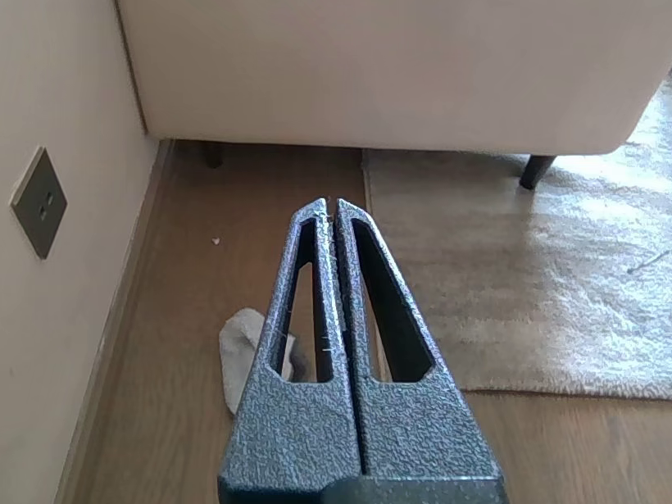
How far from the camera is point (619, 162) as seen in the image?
3.959ft

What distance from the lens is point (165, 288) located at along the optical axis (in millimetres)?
892

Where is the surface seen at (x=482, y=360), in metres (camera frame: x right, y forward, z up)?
(0.226, 0.866, -0.170)

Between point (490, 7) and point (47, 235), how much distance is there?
0.649 meters

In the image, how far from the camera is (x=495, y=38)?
80.0cm

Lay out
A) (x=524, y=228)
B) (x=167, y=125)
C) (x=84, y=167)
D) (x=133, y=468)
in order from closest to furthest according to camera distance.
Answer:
1. (x=84, y=167)
2. (x=133, y=468)
3. (x=167, y=125)
4. (x=524, y=228)

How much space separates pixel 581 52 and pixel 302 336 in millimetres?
597

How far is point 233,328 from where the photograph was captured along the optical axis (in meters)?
0.786

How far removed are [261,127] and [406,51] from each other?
0.873 ft

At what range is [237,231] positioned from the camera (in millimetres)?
989

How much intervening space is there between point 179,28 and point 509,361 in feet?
2.331

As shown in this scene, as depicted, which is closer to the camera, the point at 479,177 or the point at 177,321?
the point at 177,321

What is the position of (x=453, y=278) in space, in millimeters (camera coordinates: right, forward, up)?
(202, 962, -47)

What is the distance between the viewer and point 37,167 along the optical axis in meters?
0.501

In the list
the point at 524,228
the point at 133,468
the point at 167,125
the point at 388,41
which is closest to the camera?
the point at 133,468

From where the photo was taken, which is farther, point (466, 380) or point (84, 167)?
point (466, 380)

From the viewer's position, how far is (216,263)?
937 millimetres

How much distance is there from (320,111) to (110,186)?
0.357m

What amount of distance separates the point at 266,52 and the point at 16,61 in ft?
1.324

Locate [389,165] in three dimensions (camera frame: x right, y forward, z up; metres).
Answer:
(0.107, 1.130, 0.179)

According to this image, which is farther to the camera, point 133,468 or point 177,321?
point 177,321

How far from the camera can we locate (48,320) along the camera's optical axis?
1.820ft

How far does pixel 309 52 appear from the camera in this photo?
0.798 metres
